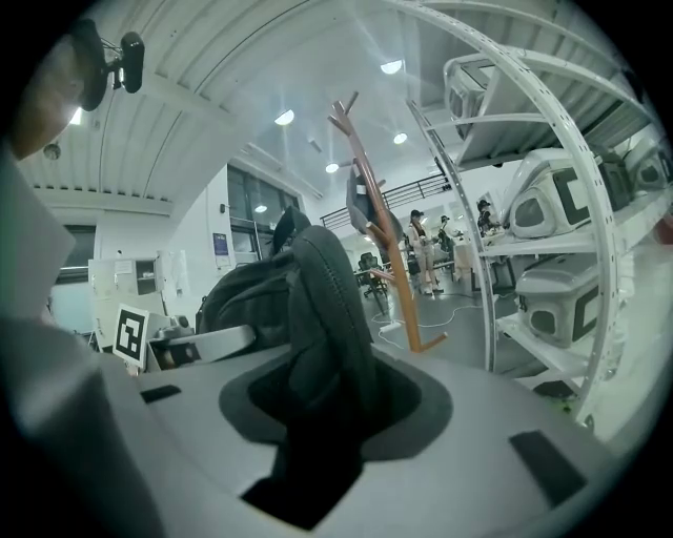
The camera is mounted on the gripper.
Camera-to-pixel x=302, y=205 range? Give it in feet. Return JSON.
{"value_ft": 20.2}

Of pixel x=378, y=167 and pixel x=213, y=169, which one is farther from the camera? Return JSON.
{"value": "pixel x=378, y=167"}

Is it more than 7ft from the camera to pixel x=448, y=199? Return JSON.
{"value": true}

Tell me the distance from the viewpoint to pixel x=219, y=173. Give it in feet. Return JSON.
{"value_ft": 9.3}

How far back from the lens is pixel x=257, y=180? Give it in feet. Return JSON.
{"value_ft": 14.5}

